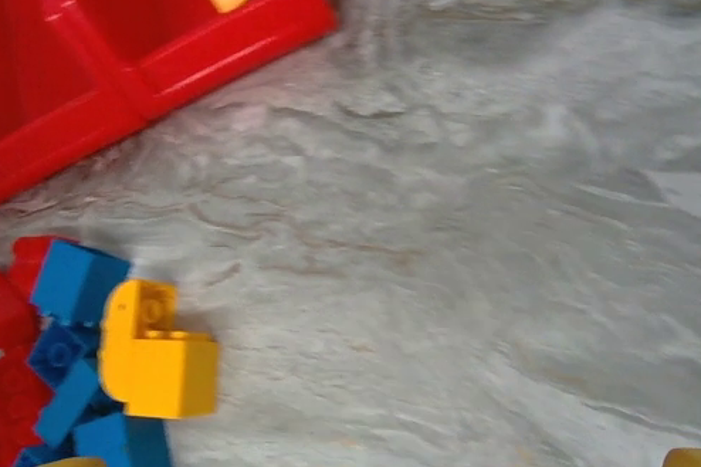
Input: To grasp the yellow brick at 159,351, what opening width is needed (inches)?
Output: 2.4 inches
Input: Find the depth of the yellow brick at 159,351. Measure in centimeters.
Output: 27.8 centimeters
